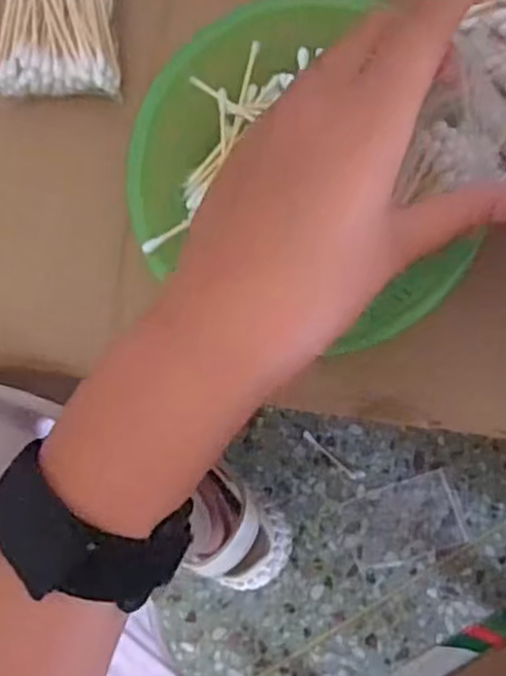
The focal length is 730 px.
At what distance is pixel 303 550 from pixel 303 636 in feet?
0.29

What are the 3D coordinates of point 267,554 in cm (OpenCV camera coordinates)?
(1.4, 20.4, 68.6)

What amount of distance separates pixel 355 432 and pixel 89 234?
44.9cm

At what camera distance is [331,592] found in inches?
30.30

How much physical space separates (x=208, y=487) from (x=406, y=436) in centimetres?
22.9

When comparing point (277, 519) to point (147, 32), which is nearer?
point (147, 32)

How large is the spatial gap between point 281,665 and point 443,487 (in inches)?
9.94

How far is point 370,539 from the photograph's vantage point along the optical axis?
771mm

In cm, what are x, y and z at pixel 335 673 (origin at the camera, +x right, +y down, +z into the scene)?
(8.6, 34.9, 75.4)

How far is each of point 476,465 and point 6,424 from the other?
1.905 feet

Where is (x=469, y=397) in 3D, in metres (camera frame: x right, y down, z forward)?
(0.104, 0.029, 0.347)

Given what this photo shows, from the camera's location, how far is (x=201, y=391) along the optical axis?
22.4cm

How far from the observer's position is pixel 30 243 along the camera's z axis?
0.42m

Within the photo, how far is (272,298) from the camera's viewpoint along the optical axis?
229 mm

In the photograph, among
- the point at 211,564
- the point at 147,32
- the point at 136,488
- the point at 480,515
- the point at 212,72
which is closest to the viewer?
the point at 136,488

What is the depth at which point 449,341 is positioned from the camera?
34.8 cm

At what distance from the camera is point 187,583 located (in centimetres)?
80.2

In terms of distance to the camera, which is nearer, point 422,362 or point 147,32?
point 422,362

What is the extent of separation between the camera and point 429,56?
22.6 centimetres

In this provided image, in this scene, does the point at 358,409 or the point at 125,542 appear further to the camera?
the point at 358,409

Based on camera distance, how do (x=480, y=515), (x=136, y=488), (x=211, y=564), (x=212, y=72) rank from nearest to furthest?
(x=136, y=488)
(x=212, y=72)
(x=211, y=564)
(x=480, y=515)

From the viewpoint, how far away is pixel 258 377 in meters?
0.23

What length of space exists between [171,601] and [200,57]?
620 millimetres
